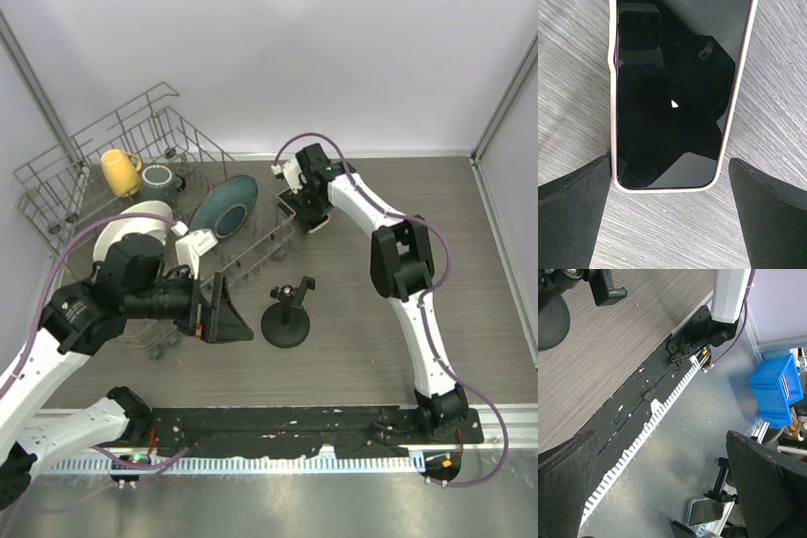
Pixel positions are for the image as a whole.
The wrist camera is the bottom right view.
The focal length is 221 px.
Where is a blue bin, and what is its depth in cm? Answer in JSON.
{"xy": [778, 389], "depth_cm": 72.0}
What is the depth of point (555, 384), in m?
0.360
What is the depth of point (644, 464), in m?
0.489
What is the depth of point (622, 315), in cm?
43.9
